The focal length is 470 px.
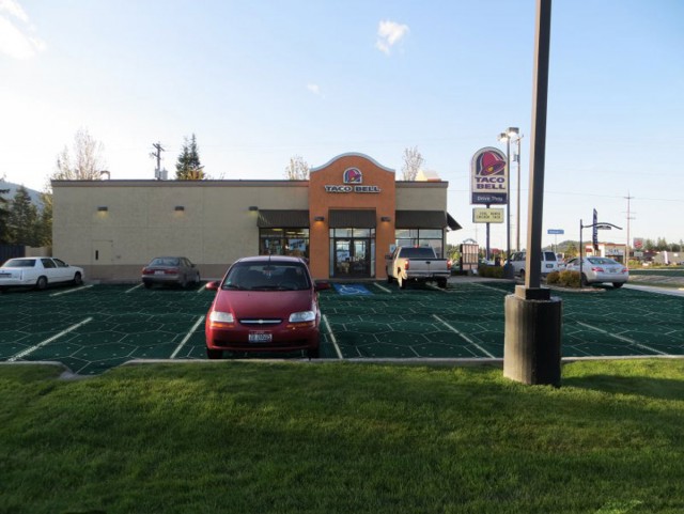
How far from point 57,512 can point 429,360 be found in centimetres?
478

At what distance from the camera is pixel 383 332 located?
10.0 meters

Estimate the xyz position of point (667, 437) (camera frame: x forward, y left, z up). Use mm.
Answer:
(4117, -2845, -1579)

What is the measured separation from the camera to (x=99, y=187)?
2731cm

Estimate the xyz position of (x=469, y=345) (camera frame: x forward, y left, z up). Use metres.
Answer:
(8.86, -2.40, -1.67)

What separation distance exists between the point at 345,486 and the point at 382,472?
0.34 metres

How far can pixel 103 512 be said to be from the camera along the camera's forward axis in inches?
114

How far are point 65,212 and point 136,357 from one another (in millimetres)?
23571

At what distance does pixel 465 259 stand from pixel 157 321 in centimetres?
2417

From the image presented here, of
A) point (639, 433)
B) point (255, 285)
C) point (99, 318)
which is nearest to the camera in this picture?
point (639, 433)

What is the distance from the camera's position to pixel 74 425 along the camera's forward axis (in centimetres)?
423

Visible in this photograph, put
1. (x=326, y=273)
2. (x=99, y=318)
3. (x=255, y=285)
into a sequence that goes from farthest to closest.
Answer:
(x=326, y=273)
(x=99, y=318)
(x=255, y=285)

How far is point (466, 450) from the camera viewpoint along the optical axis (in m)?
3.80

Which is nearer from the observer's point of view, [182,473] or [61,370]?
[182,473]

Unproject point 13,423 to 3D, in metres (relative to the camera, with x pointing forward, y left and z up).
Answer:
(4.29, 2.99, -1.52)

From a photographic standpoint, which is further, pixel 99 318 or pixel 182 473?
pixel 99 318

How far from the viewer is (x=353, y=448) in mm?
3838

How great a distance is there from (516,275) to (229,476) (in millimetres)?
27519

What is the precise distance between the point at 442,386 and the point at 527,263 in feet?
6.27

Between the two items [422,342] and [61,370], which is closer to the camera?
[61,370]

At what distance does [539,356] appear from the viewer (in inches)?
218

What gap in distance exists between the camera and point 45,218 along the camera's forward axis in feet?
190

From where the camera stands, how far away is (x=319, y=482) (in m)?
3.27
